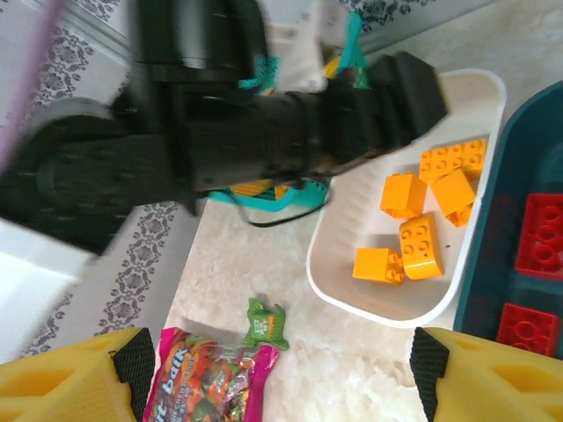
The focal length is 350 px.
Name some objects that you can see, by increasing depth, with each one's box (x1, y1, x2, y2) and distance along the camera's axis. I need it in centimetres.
red toy block: [496, 303, 560, 357]; 25.1 cm
red toy block: [515, 193, 563, 280]; 26.1 cm
dark teal plastic tray: [454, 82, 563, 340]; 29.2 cm
orange toy block: [431, 170, 476, 227]; 31.8 cm
orange toy block: [399, 214, 444, 280]; 32.9 cm
white plastic tray: [307, 69, 506, 328]; 33.2 cm
orange toy block: [353, 248, 405, 285]; 35.4 cm
orange toy block: [419, 139, 486, 185]; 35.5 cm
orange toy block: [380, 172, 427, 219]; 35.5 cm
small green toy: [244, 298, 289, 351]; 44.8 cm

